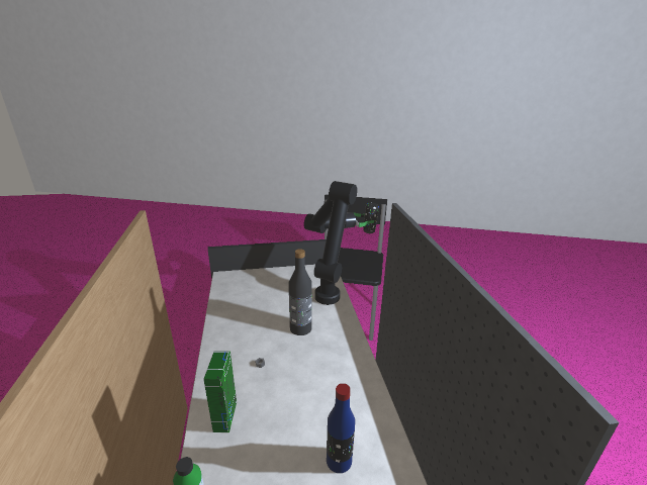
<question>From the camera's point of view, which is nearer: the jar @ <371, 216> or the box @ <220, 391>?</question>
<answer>the box</answer>
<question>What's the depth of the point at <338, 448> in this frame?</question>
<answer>0.8 meters</answer>
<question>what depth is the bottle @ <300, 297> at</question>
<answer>1.2 meters</answer>
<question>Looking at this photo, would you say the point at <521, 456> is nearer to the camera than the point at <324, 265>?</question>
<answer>yes</answer>
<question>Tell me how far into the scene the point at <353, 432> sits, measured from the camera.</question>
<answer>0.8 meters</answer>
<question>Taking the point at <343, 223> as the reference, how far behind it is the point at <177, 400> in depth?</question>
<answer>0.4 meters</answer>
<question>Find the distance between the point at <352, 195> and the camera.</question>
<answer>1.3 meters</answer>
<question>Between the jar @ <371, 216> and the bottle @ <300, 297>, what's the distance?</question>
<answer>0.6 meters</answer>
